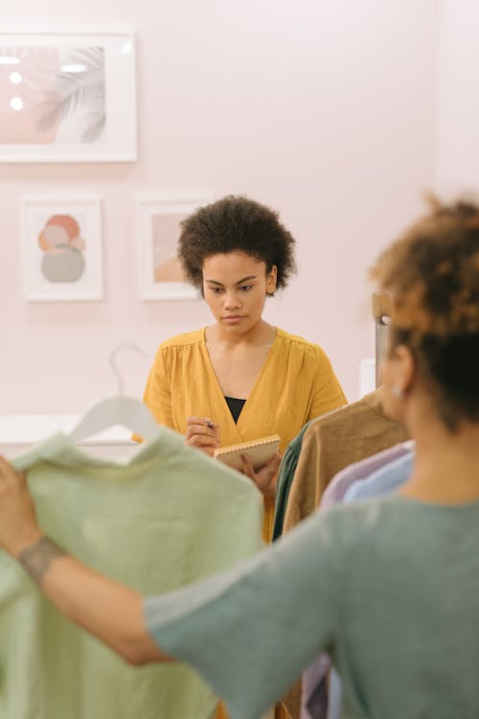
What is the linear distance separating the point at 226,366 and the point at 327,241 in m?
1.69

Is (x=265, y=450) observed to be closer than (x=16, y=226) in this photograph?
Yes

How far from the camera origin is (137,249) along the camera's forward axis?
11.2ft

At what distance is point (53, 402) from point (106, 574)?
247cm

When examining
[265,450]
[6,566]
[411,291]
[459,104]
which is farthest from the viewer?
[459,104]

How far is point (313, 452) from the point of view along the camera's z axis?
4.89 feet

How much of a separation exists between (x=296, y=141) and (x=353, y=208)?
0.38 m

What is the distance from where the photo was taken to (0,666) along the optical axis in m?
1.09

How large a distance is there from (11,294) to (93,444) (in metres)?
0.75

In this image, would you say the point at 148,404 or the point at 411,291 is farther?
the point at 148,404

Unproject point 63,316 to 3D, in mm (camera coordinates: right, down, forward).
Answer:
(-767, -186, 3447)

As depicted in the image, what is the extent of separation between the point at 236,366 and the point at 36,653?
100 cm

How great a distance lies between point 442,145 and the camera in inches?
134

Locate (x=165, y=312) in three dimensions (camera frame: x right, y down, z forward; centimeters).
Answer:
(-33, -21, 346)

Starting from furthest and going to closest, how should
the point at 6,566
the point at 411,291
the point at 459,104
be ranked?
the point at 459,104
the point at 6,566
the point at 411,291

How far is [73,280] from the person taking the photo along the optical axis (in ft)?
11.2

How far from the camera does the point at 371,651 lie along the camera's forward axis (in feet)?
2.84

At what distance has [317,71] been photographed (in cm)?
338

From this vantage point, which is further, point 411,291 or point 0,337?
point 0,337

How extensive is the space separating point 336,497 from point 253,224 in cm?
97

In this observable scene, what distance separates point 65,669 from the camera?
114 cm

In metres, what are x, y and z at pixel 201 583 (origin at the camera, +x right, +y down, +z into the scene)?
(-0.04, 0.25, 0.88)

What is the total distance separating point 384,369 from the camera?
2.91ft
